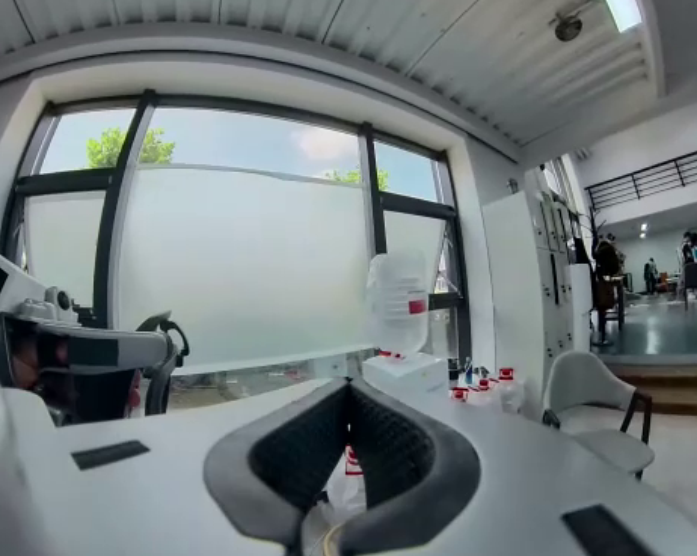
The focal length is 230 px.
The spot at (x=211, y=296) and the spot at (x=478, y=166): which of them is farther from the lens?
The spot at (x=478, y=166)

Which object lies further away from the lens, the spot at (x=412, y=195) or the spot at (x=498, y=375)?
The spot at (x=412, y=195)

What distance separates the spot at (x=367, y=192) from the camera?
About 1.62 metres

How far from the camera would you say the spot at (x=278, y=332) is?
About 1.34 metres

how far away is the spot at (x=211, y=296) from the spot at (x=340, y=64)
About 1.70 metres

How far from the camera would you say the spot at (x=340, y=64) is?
About 1.18 metres

